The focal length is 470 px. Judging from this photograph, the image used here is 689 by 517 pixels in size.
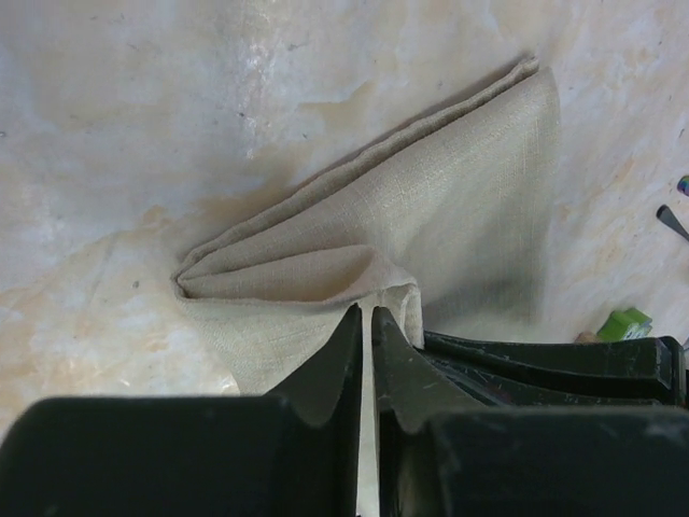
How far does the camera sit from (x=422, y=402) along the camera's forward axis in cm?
7.6

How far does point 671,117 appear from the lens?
10.94 inches

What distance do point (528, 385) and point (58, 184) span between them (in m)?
0.193

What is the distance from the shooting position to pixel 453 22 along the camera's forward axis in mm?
162

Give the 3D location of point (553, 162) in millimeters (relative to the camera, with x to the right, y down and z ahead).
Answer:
(103, -47, 222)

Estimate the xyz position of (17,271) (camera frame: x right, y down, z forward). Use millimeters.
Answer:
(-92, 4, 135)

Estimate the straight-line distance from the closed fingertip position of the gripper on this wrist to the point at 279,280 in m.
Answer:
0.039

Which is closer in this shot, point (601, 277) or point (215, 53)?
point (215, 53)

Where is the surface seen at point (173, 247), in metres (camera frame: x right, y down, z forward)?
(-0.056, -0.004, 0.155)

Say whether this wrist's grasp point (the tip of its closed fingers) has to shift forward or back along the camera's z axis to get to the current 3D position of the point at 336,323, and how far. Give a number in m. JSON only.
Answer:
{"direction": "forward", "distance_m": 0.028}

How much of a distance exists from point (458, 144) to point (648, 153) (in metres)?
0.182

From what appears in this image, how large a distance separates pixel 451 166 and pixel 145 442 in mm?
173

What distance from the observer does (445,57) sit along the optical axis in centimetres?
16.9

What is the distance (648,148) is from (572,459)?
0.320m

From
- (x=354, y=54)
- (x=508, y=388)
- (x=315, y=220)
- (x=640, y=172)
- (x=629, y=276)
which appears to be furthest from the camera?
(x=629, y=276)

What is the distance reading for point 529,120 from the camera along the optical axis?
7.77 inches

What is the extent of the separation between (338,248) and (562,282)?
0.695ft

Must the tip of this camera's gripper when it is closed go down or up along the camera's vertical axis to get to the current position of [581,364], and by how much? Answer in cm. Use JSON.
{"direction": "down", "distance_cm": 2.7}

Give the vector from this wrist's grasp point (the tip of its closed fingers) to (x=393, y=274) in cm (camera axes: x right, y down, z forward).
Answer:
(1.1, -1.3, 2.5)

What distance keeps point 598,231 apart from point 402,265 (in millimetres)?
178

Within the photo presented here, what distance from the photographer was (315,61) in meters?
0.145

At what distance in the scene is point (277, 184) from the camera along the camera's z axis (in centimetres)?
16.2

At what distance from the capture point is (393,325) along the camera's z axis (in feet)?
0.405

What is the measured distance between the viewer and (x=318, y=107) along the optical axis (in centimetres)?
15.4

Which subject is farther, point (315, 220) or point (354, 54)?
point (315, 220)

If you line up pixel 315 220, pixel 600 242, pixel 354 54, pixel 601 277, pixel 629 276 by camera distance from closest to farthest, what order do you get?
pixel 354 54 < pixel 315 220 < pixel 600 242 < pixel 601 277 < pixel 629 276
